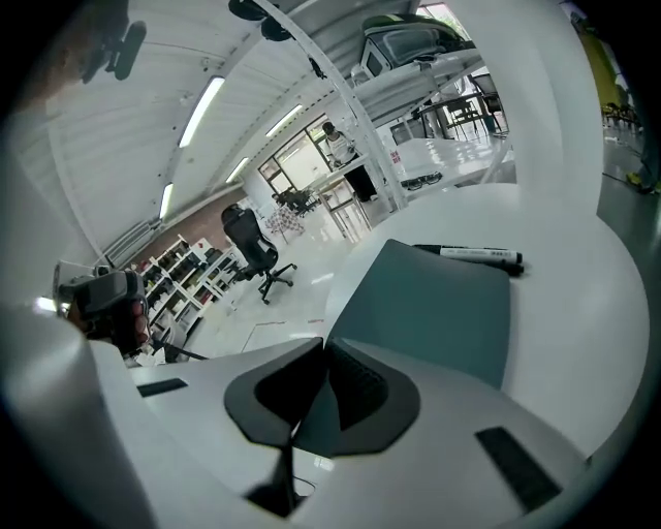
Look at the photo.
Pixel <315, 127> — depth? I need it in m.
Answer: 3.81 meters.
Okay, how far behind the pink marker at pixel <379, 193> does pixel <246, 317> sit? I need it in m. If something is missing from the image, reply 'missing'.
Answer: missing
